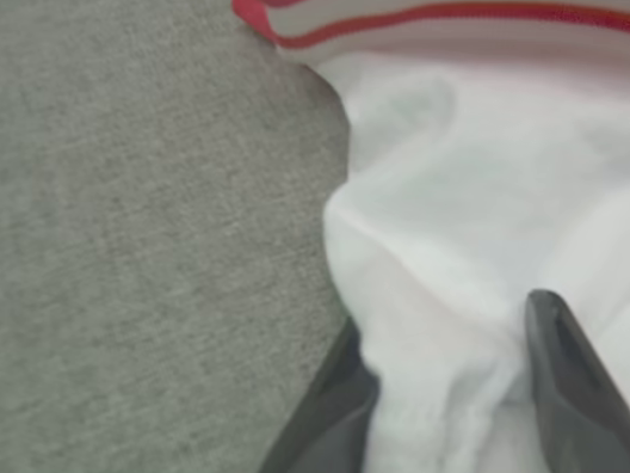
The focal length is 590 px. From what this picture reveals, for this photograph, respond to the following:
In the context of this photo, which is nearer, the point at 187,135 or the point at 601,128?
the point at 601,128

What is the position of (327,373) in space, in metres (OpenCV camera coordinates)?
(0.002, 0.020, 0.087)

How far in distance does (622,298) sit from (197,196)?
83 mm

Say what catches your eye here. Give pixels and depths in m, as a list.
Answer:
- white hem [431, 419]: 0.084 m

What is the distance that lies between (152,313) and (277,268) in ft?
0.07

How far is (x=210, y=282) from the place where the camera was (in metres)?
0.11

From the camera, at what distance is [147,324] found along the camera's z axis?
0.358 ft

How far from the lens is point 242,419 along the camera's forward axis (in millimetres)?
97

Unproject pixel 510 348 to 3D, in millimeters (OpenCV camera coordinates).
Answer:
(32, 19, 93)

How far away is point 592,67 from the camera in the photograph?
0.337ft

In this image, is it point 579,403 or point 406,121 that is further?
point 406,121

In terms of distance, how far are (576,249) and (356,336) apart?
43 millimetres

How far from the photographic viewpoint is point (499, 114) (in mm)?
101

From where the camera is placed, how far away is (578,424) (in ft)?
0.23

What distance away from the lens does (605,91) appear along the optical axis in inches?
3.95

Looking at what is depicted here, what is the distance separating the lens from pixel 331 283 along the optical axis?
4.25 inches

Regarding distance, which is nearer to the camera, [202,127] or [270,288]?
[270,288]
